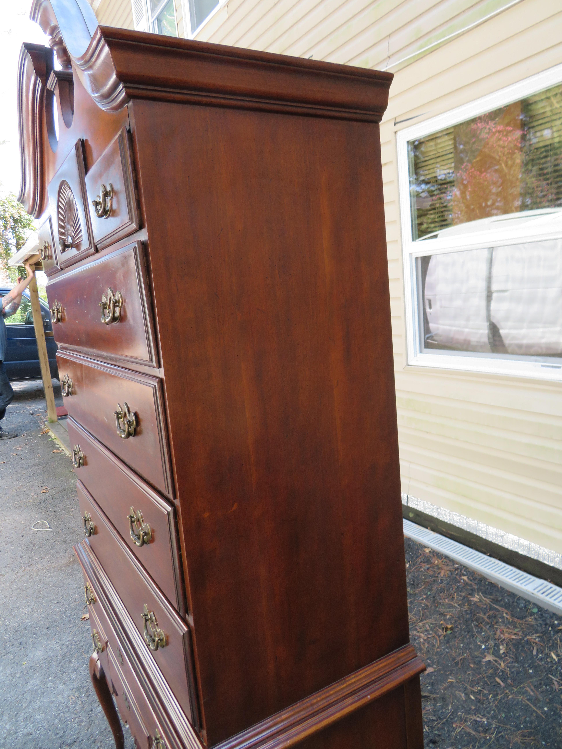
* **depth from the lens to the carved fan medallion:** 1.4 m
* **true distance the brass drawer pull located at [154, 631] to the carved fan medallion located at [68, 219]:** 0.9 m
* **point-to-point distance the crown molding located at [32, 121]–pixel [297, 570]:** 1.4 m
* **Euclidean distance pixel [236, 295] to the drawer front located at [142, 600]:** 0.7 m
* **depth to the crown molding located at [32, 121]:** 1.7 m
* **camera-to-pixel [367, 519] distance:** 1.3 m
